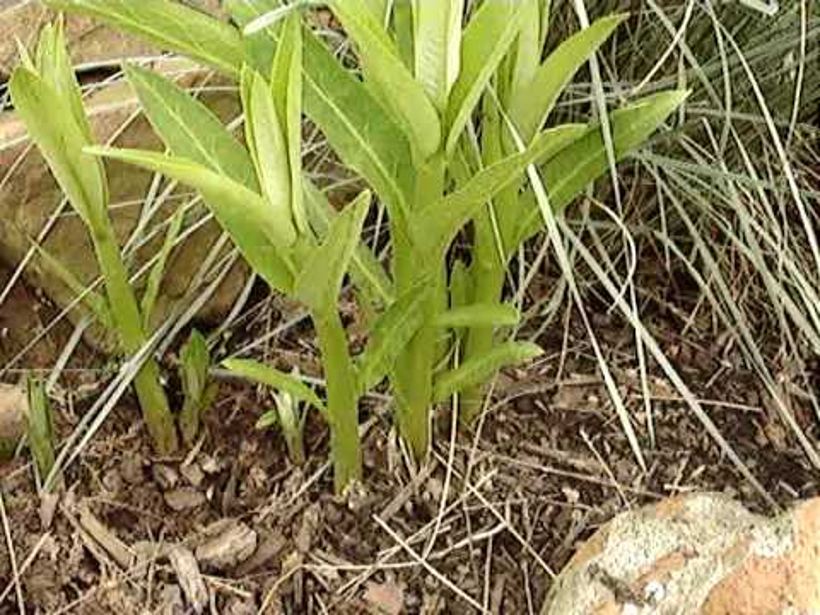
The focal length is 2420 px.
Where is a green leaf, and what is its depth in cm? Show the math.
Pixel: (291, 108)
Edges: (287, 17), (303, 233)
Apparent size = sqrt((303 - 287)**2 + (233 - 17)**2) = 217 px
Actual size ~ 8.9 cm
Depth = focal length * actual size / apparent size = 2420 * 8.9 / 217 = 99.3 cm
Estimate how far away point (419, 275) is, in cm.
106.3
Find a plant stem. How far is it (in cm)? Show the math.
Pixel: (426, 340)
Edges: (415, 456), (433, 156)
Apparent size = sqrt((433 - 415)**2 + (456 - 156)**2) = 301 px
Actual size ~ 13.8 cm
Depth = focal length * actual size / apparent size = 2420 * 13.8 / 301 = 111.0 cm
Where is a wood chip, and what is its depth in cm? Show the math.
Pixel: (106, 538)
Edges: (81, 504), (130, 566)
Apparent size = sqrt((130 - 81)**2 + (566 - 504)**2) = 79 px
Actual size ~ 3.8 cm
Depth = focal length * actual size / apparent size = 2420 * 3.8 / 79 = 116.4 cm
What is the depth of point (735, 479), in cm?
120.5
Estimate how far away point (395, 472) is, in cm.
117.0
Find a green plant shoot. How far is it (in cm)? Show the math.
Pixel: (91, 202)
Edges: (43, 31), (169, 451)
Apparent size = sqrt((169 - 43)**2 + (451 - 31)**2) = 438 px
Actual size ~ 19.4 cm
Depth = focal length * actual size / apparent size = 2420 * 19.4 / 438 = 107.2 cm
